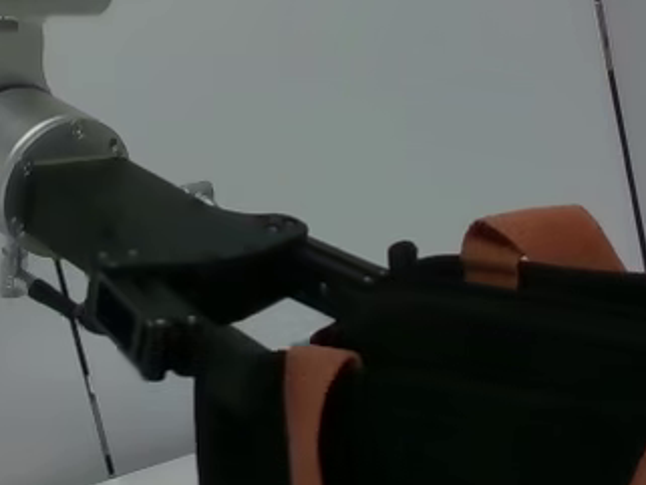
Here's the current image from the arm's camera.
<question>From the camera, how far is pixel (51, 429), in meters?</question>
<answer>Close to 0.800 m.</answer>
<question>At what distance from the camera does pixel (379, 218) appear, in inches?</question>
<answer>Approximately 32.6 in.</answer>
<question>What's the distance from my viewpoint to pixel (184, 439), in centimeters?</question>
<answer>Pixel (184, 439) sits about 82.2 cm away.</answer>
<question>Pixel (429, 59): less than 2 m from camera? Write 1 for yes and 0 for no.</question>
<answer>1</answer>
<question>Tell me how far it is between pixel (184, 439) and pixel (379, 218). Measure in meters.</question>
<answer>It's about 0.197 m.</answer>
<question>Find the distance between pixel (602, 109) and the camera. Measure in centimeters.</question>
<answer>85.2 cm, roughly.</answer>
